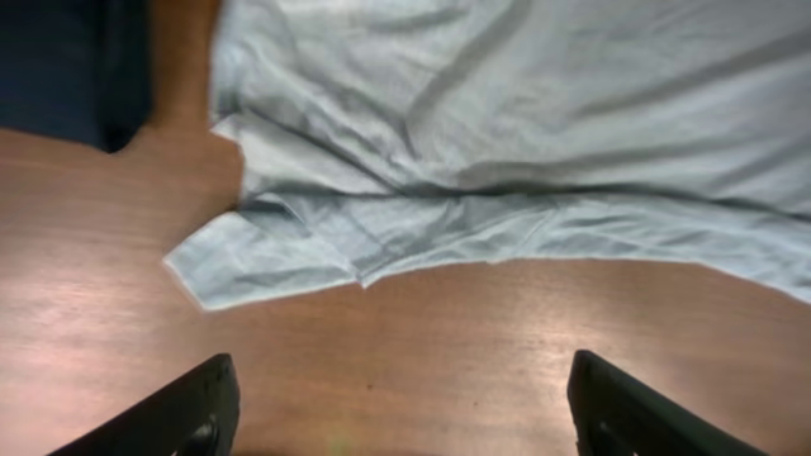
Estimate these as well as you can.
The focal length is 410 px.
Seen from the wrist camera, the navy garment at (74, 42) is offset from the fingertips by 14.0 cm to the left.
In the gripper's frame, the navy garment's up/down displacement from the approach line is 6.7 cm up.
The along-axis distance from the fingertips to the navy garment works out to 11.7 cm.
